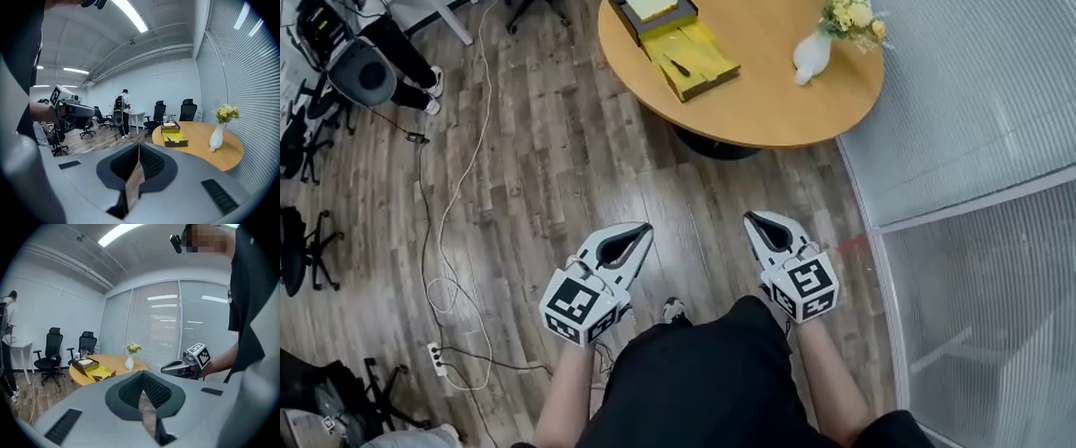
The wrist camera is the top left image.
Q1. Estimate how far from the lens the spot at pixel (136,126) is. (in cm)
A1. Approx. 291.2 centimetres.

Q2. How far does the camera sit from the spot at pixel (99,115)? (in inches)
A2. Approx. 106.8 inches.

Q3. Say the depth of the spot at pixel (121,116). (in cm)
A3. Approx. 186.2 centimetres.

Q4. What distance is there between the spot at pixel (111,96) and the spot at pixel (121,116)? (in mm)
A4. Approx. 2159 millimetres.

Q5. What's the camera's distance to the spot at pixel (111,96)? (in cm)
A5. Approx. 345.7 centimetres.

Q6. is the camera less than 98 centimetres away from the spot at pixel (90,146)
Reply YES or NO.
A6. NO.

